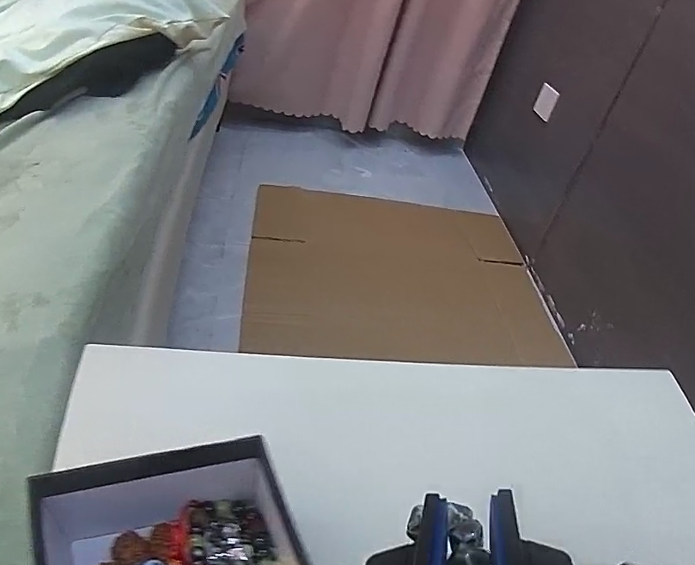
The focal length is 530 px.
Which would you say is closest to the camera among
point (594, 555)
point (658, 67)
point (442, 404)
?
point (594, 555)

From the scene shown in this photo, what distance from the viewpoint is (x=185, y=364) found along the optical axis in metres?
0.312

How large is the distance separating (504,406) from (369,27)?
1391 mm

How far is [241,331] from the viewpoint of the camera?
0.977m

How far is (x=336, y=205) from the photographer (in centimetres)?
137.9

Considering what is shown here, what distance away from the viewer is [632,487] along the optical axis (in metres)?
0.286

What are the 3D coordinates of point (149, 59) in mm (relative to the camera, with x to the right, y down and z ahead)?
(-299, -324, 680)

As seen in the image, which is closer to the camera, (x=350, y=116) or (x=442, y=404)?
(x=442, y=404)

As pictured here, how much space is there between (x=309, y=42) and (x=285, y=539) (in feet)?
5.052

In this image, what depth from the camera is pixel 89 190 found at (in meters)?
0.458

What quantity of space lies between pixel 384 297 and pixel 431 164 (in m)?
0.738

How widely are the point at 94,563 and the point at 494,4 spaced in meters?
1.662

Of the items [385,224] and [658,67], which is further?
[385,224]

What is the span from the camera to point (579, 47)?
1165mm

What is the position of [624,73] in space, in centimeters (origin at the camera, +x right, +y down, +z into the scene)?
(56.9, -48.5, 98.0)

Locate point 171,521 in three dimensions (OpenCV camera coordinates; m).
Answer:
(-0.087, 0.104, 0.218)

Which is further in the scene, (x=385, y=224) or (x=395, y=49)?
(x=395, y=49)

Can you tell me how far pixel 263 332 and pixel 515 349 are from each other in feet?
1.703

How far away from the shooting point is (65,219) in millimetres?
415

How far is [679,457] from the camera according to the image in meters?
0.309

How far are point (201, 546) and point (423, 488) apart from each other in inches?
5.05

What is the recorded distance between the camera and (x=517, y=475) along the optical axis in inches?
11.23

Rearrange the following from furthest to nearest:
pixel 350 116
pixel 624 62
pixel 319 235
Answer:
pixel 350 116 > pixel 319 235 > pixel 624 62
